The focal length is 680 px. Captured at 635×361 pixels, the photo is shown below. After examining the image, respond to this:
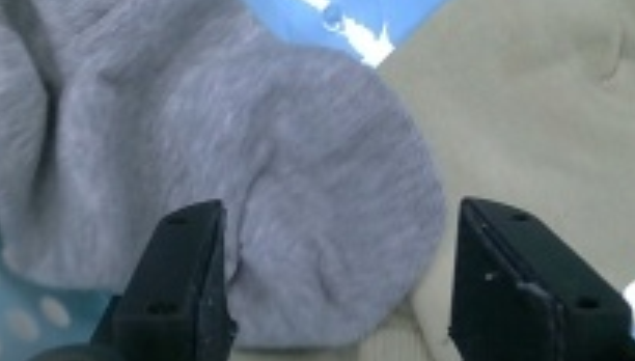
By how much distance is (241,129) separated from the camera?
0.504 ft

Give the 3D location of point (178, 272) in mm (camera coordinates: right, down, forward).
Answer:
(-17, 11, 81)

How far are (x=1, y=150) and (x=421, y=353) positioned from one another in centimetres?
10.1

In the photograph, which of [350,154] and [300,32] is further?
[300,32]

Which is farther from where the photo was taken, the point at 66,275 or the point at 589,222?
the point at 589,222

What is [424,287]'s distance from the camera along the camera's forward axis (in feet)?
0.51

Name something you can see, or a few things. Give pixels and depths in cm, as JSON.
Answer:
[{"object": "cream sock", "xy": [586, 107], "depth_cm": 16.7}, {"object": "soft knit grey sock", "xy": [200, 154], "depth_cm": 15.5}]

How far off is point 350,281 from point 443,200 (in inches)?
1.12

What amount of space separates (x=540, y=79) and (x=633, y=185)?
0.109 ft

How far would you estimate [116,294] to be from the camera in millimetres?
140

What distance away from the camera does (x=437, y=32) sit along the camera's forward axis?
0.561 ft

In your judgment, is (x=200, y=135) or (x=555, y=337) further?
(x=200, y=135)

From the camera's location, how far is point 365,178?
6.10 inches

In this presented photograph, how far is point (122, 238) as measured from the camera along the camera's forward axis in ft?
0.47

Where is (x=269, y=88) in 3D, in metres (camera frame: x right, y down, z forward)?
(-0.011, -0.020, 0.153)

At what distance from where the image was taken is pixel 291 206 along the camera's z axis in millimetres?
159

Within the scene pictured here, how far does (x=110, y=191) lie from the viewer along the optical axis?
0.14m

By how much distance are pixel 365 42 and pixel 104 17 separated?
6.7cm
